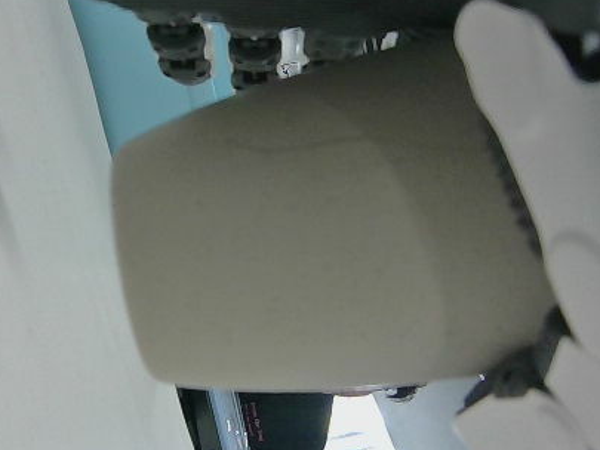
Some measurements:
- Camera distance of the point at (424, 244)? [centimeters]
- Roughly 10.6cm from the viewpoint.
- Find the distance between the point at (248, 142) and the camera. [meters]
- Approximately 0.117m.
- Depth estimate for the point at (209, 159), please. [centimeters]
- About 11.9cm.
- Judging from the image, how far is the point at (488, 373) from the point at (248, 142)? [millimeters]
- My estimate is 56mm.
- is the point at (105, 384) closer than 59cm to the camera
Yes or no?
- Yes
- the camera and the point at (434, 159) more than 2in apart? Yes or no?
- Yes
